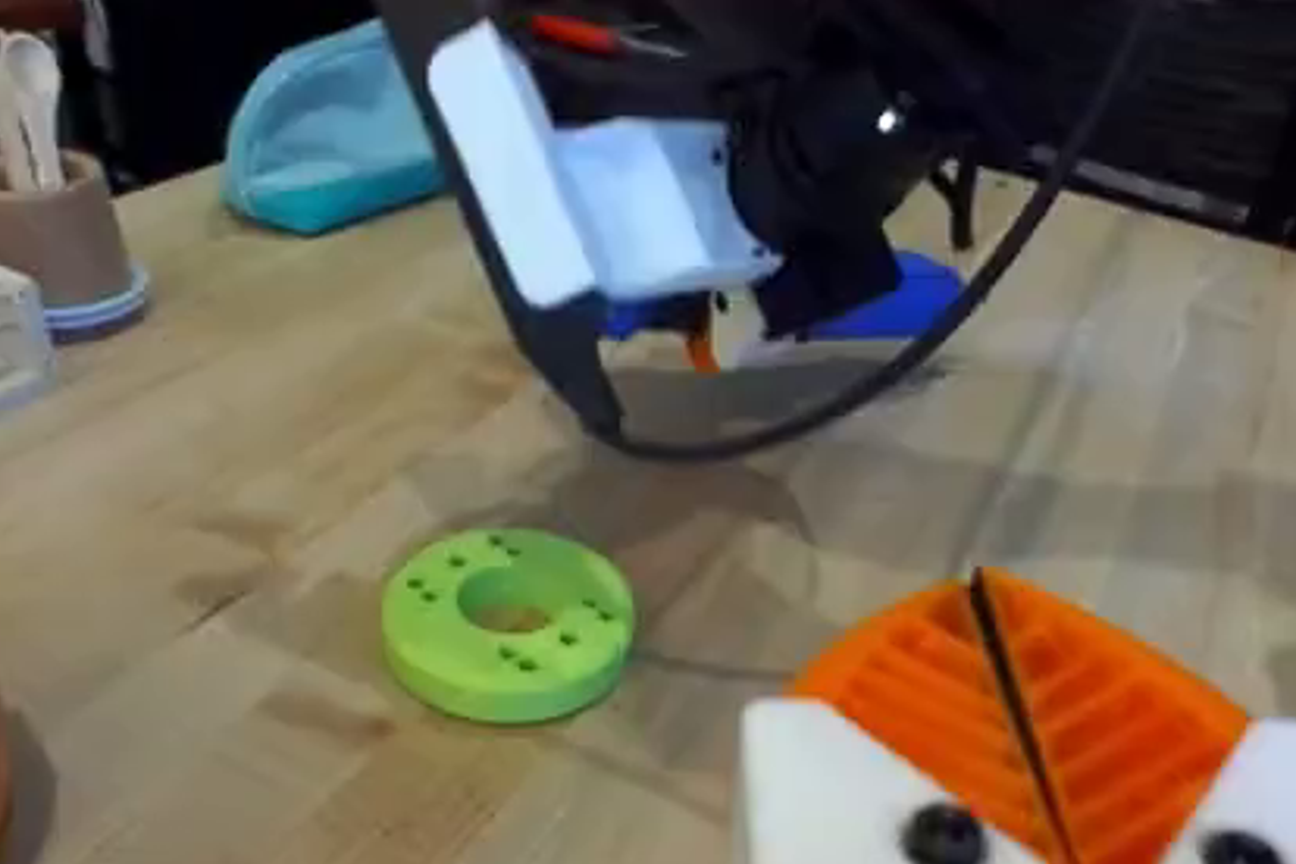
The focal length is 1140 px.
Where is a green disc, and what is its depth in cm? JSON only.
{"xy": [511, 615], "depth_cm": 41.8}
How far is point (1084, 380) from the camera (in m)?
0.642
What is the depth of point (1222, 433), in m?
0.610
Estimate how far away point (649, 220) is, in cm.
37.8
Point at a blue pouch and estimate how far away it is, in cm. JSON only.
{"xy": [330, 161], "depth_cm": 66.8}
